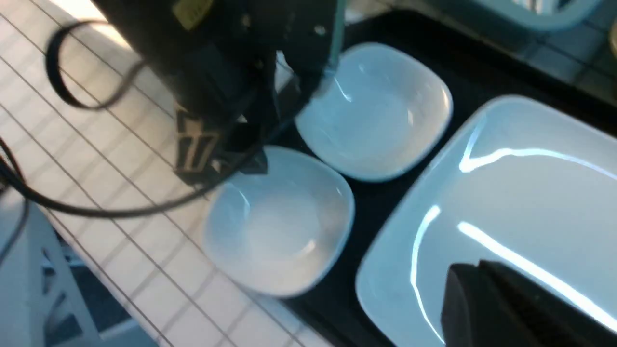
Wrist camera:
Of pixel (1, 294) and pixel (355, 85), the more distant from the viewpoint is pixel (1, 294).
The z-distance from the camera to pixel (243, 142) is 12.2 inches.
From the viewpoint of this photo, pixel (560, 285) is 13.7 inches away.
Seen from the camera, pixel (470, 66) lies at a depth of 16.6 inches.
